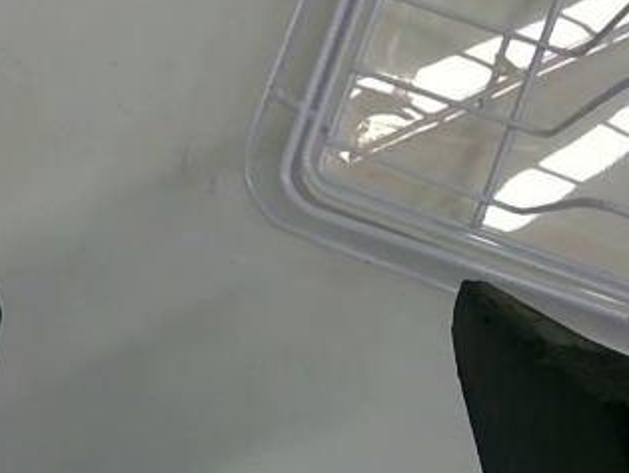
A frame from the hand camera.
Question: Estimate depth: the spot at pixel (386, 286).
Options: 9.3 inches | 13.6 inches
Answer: 13.6 inches

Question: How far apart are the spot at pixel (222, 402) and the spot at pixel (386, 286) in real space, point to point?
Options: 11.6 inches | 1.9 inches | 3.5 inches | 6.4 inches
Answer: 3.5 inches

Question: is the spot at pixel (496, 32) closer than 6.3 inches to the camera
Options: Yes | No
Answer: No

